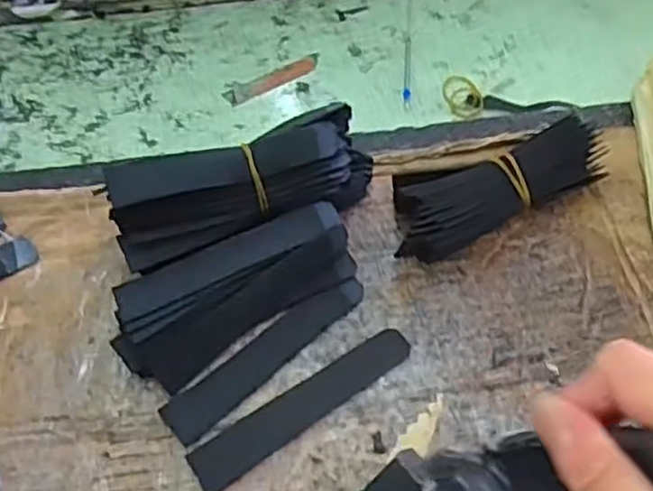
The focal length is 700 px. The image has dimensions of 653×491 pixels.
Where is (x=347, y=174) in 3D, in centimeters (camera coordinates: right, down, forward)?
(1.1, -3.8, 36.9)

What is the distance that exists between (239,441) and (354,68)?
0.942 feet

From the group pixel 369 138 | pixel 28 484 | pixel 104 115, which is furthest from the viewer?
pixel 104 115

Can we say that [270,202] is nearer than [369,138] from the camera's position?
Yes

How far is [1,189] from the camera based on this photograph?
1.278ft

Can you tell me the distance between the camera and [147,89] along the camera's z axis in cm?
48.6

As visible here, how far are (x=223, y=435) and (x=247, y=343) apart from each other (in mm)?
47

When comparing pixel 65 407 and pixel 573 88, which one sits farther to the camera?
pixel 573 88

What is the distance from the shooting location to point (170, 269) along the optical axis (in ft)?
1.15

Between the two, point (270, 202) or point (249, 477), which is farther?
point (270, 202)

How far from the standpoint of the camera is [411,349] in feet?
1.14

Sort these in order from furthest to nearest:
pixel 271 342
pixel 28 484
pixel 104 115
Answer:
pixel 104 115, pixel 271 342, pixel 28 484

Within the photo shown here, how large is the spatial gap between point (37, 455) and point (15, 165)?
0.21 m

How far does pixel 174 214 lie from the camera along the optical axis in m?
0.35

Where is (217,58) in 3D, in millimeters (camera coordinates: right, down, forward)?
(-78, -135, 503)

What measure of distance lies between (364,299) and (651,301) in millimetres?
151

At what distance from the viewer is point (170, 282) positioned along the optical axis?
13.57 inches

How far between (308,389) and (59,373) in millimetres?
122

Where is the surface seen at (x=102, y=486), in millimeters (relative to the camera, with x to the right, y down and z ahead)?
(-100, 108, 311)

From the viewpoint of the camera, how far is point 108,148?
0.46 m

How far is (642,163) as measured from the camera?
411 mm

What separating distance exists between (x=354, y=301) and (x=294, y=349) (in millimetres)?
41

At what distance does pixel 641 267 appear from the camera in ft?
1.23
